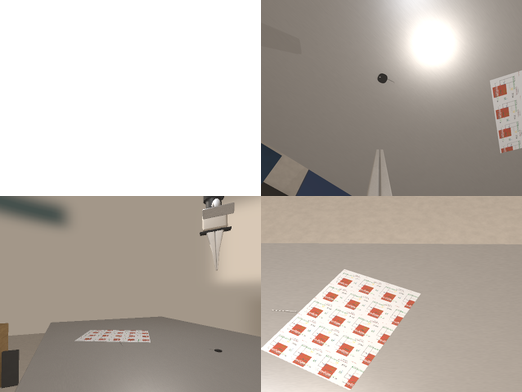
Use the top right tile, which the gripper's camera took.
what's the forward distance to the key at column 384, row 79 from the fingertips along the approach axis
25.4 centimetres.
